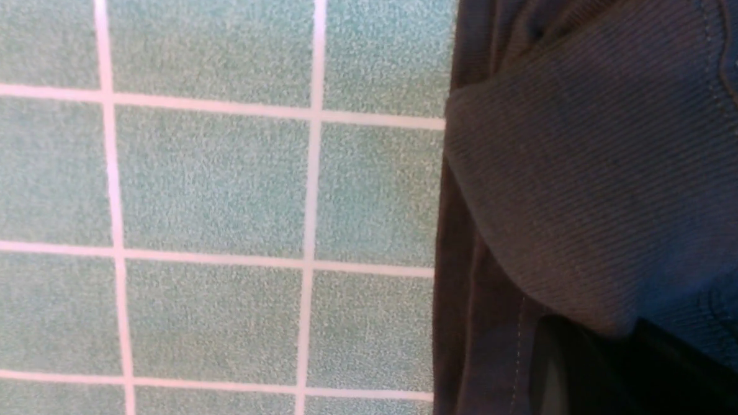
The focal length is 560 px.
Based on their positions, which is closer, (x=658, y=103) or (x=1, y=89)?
(x=658, y=103)

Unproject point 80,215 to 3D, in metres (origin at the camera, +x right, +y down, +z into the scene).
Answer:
(-0.071, 0.002, 0.140)

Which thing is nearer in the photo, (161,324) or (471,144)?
(471,144)

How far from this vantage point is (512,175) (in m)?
0.109

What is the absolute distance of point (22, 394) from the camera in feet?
0.514

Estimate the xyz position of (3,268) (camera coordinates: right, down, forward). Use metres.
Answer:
(-0.093, 0.016, 0.144)

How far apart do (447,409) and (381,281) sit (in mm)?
43

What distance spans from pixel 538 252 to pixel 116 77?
0.327 feet

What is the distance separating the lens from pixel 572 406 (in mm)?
86

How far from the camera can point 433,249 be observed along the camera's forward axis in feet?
0.474

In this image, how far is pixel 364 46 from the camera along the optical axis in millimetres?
128

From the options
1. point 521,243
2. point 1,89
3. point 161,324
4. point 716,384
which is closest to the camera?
point 716,384

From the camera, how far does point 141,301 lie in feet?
0.485

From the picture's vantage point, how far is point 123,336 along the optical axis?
15.1cm

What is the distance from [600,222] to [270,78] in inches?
3.04

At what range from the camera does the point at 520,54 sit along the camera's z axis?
121 mm

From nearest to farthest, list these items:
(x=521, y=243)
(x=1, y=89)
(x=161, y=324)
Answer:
(x=521, y=243) < (x=1, y=89) < (x=161, y=324)

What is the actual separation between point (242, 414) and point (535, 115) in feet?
0.379

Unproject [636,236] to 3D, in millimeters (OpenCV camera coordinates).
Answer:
(48, 5, 101)

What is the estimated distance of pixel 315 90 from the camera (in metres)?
0.131

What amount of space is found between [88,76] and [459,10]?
0.085 meters

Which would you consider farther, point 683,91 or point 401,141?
point 401,141

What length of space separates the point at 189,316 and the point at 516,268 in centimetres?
8.8
